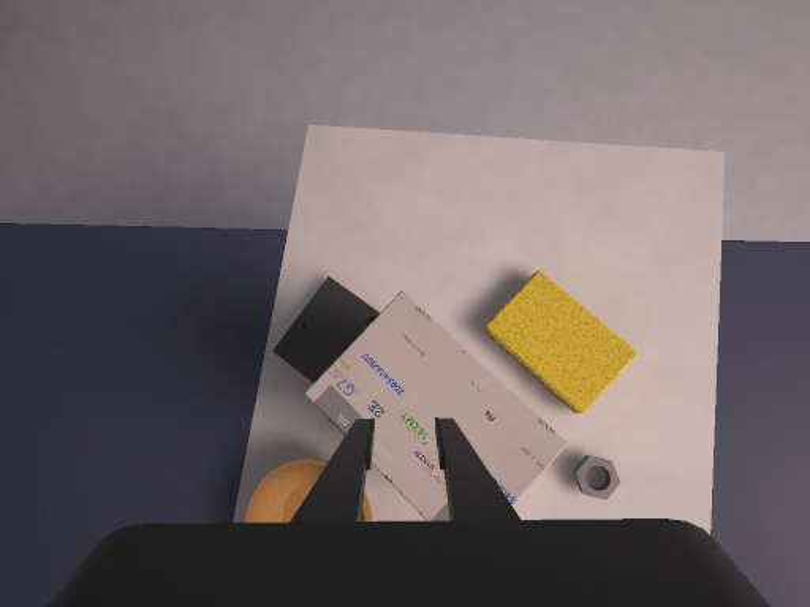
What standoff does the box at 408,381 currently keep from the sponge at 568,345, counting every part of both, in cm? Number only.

3.8

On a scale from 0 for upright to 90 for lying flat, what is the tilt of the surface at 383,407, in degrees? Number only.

90

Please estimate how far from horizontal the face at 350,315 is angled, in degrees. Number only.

0

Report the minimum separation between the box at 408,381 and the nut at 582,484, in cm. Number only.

4.9

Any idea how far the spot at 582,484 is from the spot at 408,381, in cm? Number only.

24.4

